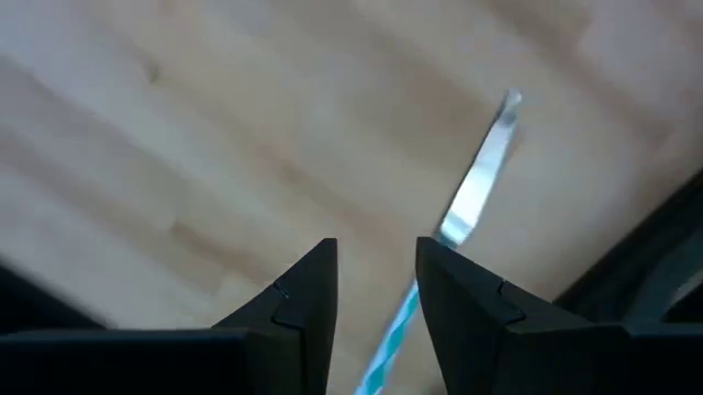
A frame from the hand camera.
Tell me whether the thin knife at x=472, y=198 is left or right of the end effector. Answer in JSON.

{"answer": "right"}

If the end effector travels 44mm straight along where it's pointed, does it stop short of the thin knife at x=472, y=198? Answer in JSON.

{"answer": true}

